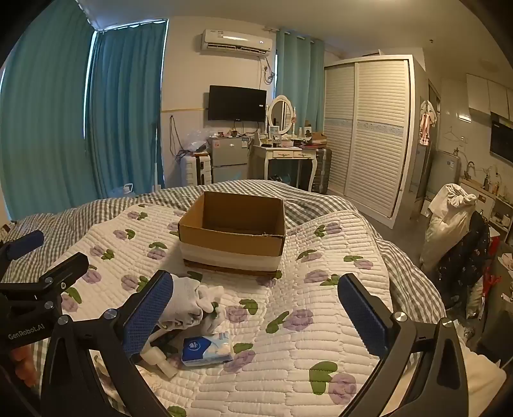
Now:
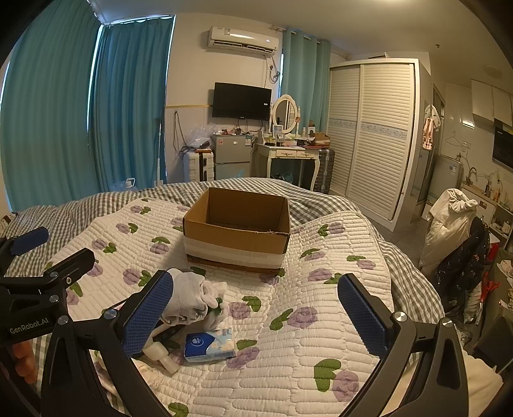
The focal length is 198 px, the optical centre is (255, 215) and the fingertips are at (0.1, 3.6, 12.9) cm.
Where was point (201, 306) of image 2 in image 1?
[196, 310]
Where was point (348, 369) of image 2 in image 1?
[344, 371]
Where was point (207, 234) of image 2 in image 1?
[203, 239]
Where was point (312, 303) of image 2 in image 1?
[308, 305]
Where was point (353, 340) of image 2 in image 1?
[350, 342]
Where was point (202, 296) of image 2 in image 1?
[198, 301]
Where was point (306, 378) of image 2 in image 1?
[302, 381]
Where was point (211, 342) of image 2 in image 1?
[208, 346]
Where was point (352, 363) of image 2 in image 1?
[349, 366]
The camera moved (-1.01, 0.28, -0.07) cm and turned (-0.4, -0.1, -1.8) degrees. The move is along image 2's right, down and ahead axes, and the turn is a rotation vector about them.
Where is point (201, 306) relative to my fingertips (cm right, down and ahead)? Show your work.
Match in image 1: (196, 310)
Lens distortion: too large to triangulate
Depth ≈ 23.2 cm
Right of the camera ≈ -7.1 cm
Down from the camera ≈ 11.8 cm
From the fingertips = (right, down, depth) − fingertips = (-7.1, 11.8, 23.2) − (0.1, 3.6, 12.9) = (-7.2, 8.2, 10.3) cm
Would the fingertips close on that exact spot? no
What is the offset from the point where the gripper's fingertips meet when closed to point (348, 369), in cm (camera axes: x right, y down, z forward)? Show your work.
Match in image 1: (344, 371)
Lens distortion: too large to triangulate
Depth ≈ 15.4 cm
Right of the camera ≈ 10.4 cm
Down from the camera ≈ 17.3 cm
From the fingertips = (right, down, depth) − fingertips = (10.4, 17.3, 15.4) − (0.1, 3.6, 12.9) = (10.3, 13.7, 2.5) cm
Would the fingertips close on that exact spot? no
